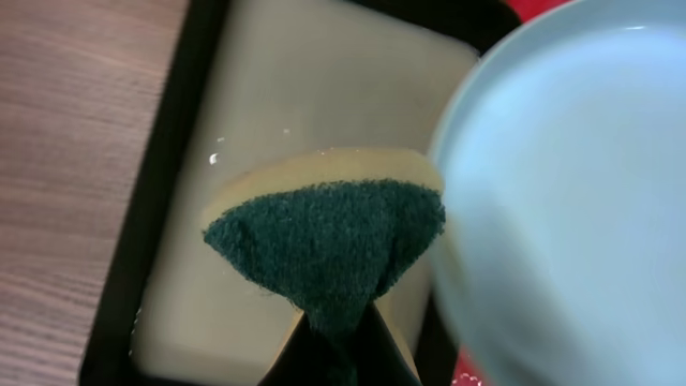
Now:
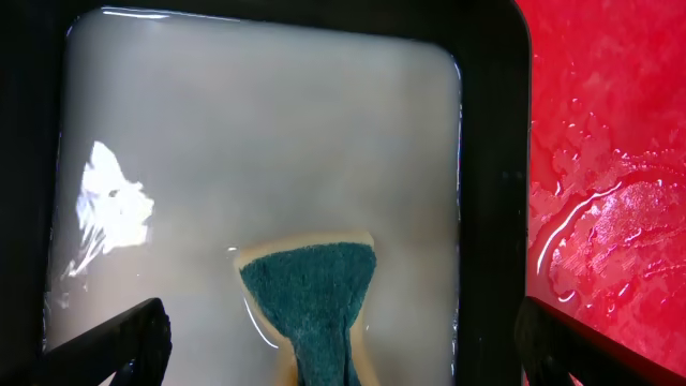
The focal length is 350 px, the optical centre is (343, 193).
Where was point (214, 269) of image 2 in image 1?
[291, 155]
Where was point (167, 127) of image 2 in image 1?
[283, 55]
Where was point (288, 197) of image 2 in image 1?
[349, 121]
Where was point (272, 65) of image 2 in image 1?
[358, 33]
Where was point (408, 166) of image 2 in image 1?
[433, 121]
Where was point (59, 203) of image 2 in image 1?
[205, 86]
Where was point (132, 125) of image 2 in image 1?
[261, 49]
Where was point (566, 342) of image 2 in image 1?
on the gripper
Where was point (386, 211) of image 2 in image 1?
[411, 147]
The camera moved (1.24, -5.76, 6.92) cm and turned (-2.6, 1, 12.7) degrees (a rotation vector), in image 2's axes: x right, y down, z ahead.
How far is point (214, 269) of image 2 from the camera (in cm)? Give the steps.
Match in image 1: (291, 155)
Lens distortion: small
Without the rotation = (291, 155) rotated by (2.6, -1, -12.7) degrees = (276, 152)
Parallax in y = 152 - 269 = -117 px
Pixels from centre = 152 - 193 = -41 px
Depth = (focal length × move down - pixels from centre × move ahead) / parallax = (350 × (-5.76) - (-41) × 6.92) / (-117) = (-2016 - (-283.72)) / (-117) = -1732.28 / (-117) = 14.8 cm
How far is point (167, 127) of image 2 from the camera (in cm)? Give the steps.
Match in image 1: (283, 55)
Lens distortion: small
Without the rotation = (283, 55) rotated by (2.6, -1, -12.7) degrees = (244, 54)
Parallax in x = 244 - 167 = 77 px
Pixels from centre = 244 - 343 = -99 px
Depth = (focal length × move right - pixels from centre × move ahead) / parallax = (350 × 1.24 - (-99) × 6.92) / 77 = (434 - (-685.08)) / 77 = 1119.08 / 77 = 14.5 cm
